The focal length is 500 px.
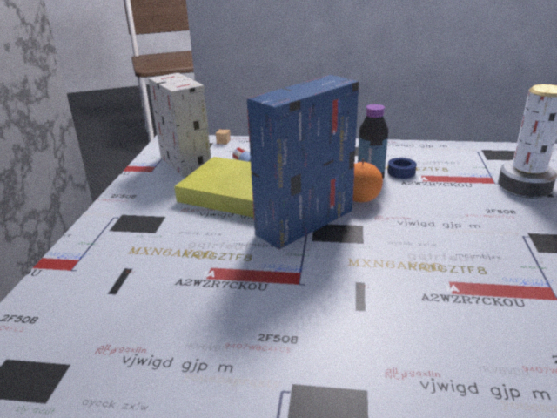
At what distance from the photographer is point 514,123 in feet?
4.414

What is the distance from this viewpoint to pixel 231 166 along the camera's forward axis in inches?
34.55

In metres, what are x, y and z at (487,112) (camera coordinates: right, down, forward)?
(0.562, -0.258, 1.341)

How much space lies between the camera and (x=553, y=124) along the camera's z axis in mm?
763

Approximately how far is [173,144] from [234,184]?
0.167m

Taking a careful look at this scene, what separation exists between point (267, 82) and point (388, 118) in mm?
350

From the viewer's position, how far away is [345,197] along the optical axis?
766mm

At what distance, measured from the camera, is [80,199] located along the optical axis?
3.880ft

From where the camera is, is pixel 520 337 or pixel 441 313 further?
pixel 441 313

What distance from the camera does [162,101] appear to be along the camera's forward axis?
0.890m

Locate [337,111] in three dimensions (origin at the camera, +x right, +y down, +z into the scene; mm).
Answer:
(80, -132, 681)

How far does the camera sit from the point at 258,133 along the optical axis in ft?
2.107

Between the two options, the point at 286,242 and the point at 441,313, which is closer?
the point at 441,313

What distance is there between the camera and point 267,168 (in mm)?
655

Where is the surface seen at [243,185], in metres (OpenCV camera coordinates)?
(-0.057, -0.039, 0.814)

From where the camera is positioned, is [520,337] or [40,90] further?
[40,90]

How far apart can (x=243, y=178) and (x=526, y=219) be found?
44.6cm

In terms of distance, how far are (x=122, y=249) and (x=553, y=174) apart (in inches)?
26.90

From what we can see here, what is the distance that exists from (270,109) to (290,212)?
15.3 centimetres

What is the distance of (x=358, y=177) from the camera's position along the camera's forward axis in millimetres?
779

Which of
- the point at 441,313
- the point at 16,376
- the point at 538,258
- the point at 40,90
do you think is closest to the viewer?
the point at 16,376

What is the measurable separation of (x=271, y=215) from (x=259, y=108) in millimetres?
149

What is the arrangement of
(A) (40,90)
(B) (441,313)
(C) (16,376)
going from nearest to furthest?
(C) (16,376) < (B) (441,313) < (A) (40,90)
